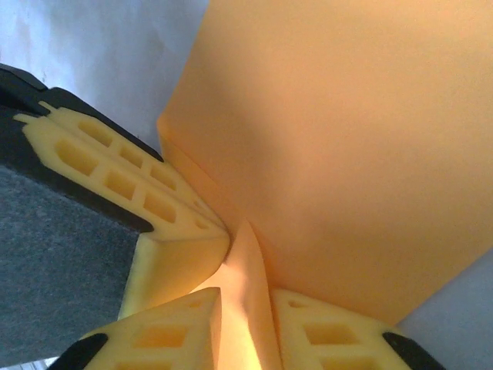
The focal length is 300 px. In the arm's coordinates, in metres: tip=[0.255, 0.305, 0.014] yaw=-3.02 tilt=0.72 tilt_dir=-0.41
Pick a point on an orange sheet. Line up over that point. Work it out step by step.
Orange sheet: at (336, 117)
Where the gripper would land: (248, 302)
Gap right in the image ≈ 0.025 m
Gap up in the image ≈ 0.054 m
Image right, in the arm's axes = (cos(yaw), sin(yaw)) = (cos(-3.02), sin(-3.02)) = (-0.993, -0.121)
Image up, in the arm's axes = (-sin(yaw), cos(yaw)) = (0.121, -0.993)
Move = gap right × image right + gap up × image up = 0.025 × (-0.993, -0.121) + 0.054 × (0.121, -0.993) = (-0.018, -0.057) m
New position = tip + move = (0.255, 0.305) + (-0.018, -0.057) = (0.237, 0.248) m
Length of the move = √((-0.018)² + (-0.057)²) = 0.060 m
Lined up already (within 0.02 m)? 0.060 ≥ 0.02, so no
